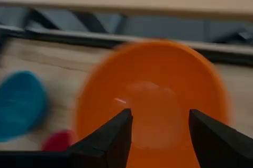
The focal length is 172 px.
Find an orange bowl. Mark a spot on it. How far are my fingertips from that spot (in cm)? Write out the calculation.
Where the fingertips would meet: at (160, 114), depth: about 10.9 cm
Orange bowl: at (151, 95), depth: about 31.6 cm
Ahead = object depth - fingertip depth = 31.6 - 10.9 = 20.7 cm
Right of the fingertips: about 0.3 cm
Down from the fingertips: about 0.0 cm
Straight-line distance = sqrt(ahead^2 + right^2 + down^2) = sqrt(20.7^2 + 0.3^2 + 0.0^2) = 20.7 cm
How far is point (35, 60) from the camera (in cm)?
47.8
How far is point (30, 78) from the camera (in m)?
0.380
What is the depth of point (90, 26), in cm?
45.0
